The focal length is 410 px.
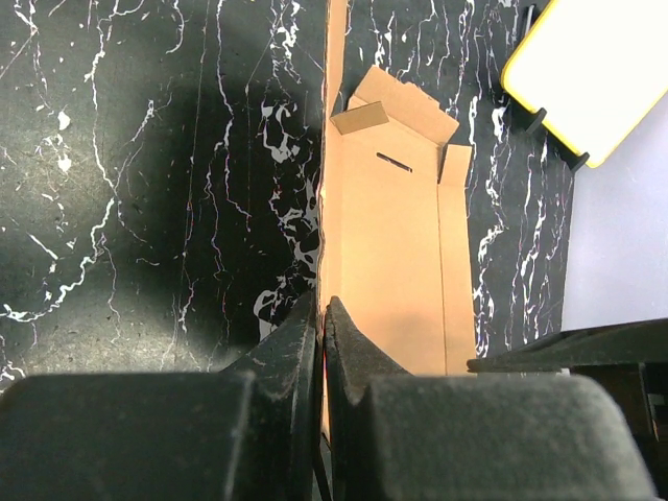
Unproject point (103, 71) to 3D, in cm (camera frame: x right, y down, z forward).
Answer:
(-12.1, -9.9, 22.0)

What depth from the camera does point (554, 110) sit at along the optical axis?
0.478 m

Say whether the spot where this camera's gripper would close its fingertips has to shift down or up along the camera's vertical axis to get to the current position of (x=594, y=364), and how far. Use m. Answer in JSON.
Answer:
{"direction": "down", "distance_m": 0.041}

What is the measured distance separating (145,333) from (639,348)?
26.9cm

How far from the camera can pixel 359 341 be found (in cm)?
9.8

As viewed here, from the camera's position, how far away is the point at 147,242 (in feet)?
0.789

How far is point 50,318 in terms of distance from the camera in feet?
0.698

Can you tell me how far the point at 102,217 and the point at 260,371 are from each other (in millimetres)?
187

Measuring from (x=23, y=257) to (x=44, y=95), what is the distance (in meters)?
0.082

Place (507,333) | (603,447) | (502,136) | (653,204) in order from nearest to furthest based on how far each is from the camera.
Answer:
1. (603,447)
2. (502,136)
3. (507,333)
4. (653,204)

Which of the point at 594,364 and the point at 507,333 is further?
the point at 507,333

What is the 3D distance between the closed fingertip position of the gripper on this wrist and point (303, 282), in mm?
166

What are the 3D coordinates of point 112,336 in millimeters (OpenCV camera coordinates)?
(-122, 48, 232)

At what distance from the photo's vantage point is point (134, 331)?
0.239 m

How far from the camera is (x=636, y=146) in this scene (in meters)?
0.603

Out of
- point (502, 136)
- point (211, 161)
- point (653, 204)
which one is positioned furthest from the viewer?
point (653, 204)

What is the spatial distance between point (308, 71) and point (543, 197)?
407mm

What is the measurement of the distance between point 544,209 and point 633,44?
211 mm

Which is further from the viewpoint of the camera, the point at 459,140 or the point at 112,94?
the point at 459,140

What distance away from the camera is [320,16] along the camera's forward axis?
0.307m

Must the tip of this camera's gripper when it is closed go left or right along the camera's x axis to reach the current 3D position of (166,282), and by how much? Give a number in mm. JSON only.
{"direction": "left", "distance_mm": 96}

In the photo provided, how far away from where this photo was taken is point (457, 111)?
42.3 centimetres

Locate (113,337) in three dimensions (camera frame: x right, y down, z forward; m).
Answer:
(-0.122, 0.048, 0.232)

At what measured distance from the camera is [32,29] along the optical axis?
200 mm

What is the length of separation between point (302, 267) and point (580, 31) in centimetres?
39.2

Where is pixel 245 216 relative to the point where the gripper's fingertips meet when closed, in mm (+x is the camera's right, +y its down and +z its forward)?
(-53, -44, 130)

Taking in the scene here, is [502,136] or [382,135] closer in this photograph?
[382,135]
